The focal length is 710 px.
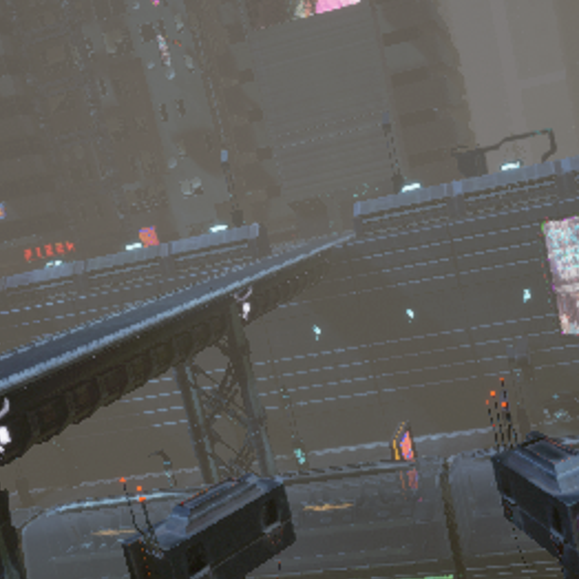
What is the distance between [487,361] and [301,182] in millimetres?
20564

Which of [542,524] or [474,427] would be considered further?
[474,427]

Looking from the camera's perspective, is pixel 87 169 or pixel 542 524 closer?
pixel 542 524

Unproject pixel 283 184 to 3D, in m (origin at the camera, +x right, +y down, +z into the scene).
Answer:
(-0.05, -7.74, 52.58)

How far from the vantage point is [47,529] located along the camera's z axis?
30.0 m

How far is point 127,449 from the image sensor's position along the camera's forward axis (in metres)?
47.8

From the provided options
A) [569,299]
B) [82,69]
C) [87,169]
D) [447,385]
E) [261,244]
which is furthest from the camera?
[87,169]

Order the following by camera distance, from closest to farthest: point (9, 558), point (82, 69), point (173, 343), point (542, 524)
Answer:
point (542, 524), point (9, 558), point (173, 343), point (82, 69)

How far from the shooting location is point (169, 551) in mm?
12514

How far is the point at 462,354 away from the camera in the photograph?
39.1 m

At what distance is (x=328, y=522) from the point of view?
24.8 meters

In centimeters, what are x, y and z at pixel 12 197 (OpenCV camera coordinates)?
(-2090, -717, 5897)

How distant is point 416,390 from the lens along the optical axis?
40407mm

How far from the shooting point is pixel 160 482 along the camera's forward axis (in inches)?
1775

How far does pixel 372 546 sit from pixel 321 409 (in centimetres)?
1710

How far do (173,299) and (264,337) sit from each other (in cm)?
1608

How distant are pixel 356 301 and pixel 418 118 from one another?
723 inches

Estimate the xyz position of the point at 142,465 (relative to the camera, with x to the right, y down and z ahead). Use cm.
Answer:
(-899, 1125, 4766)

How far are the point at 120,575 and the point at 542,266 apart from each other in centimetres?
2480

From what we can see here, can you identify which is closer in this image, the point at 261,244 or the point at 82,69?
the point at 261,244

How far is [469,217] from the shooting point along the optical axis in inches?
1498

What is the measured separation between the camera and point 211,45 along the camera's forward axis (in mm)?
61446

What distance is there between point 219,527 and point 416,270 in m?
27.9
